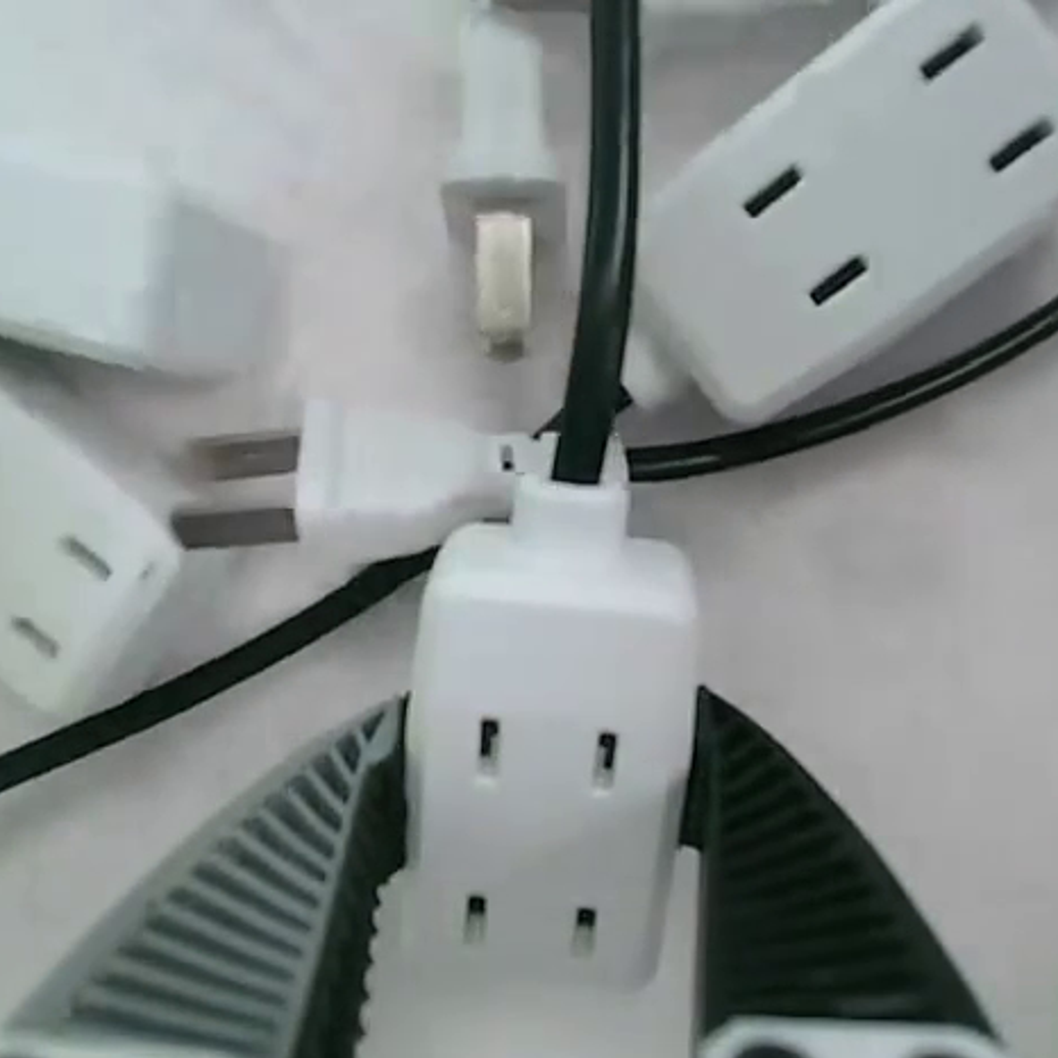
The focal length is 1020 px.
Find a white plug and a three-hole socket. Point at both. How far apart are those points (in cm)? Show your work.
White plug: at (938, 137), depth ~ 10.7 cm
Three-hole socket: at (938, 66), depth ~ 10.6 cm
Offset in the image plane ~ 0.7 cm
Depth offset = 10.7 - 10.6 = 0.1 cm
Total distance = sqrt(offset in the image plane**2 + depth offset**2) = sqrt(0.7**2 + 0.1**2) = 0.7 cm
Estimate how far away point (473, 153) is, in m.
0.115
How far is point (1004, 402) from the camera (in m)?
0.129
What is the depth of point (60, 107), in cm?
14.1
